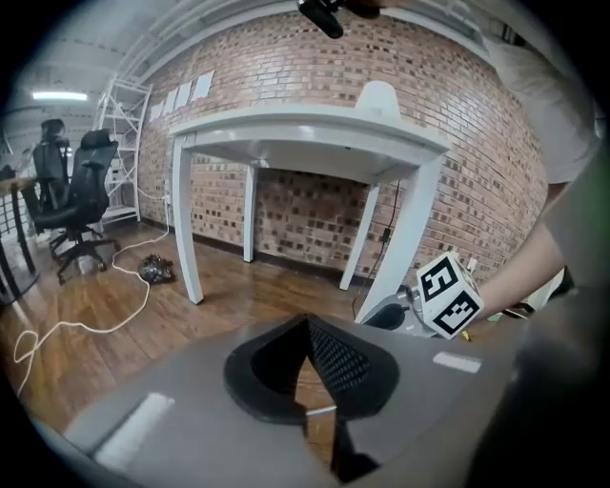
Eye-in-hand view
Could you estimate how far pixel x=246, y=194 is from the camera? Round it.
34 in.
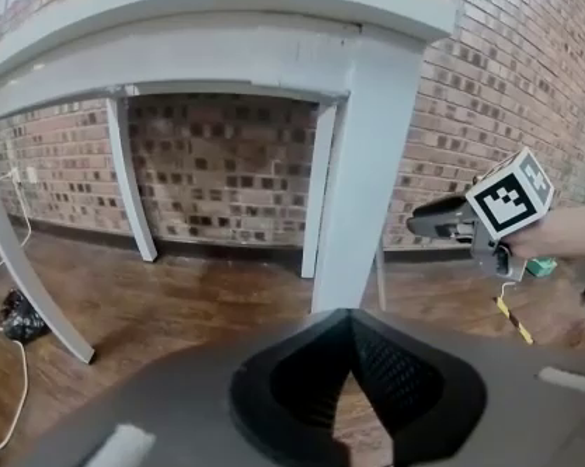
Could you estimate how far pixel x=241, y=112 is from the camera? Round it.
26 in.
